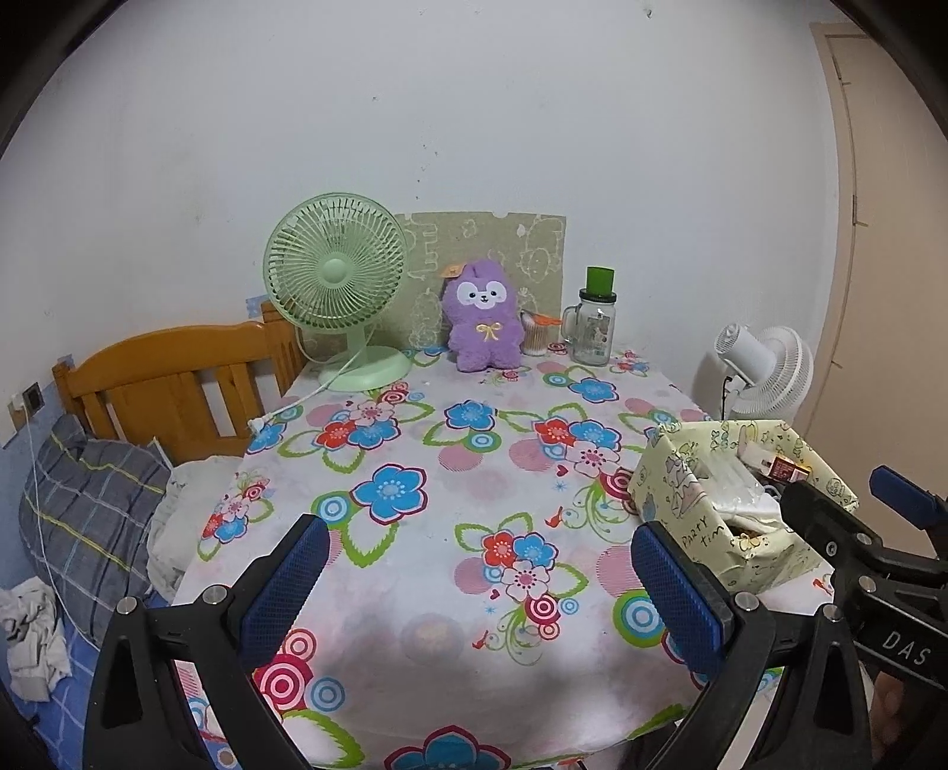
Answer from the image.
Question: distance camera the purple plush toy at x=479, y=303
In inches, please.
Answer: 25.0 in

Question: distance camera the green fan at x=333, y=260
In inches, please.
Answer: 17.4 in

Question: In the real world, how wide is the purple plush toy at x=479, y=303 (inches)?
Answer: 4.9 in

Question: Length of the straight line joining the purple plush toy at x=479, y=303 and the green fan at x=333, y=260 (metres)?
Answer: 0.279 m

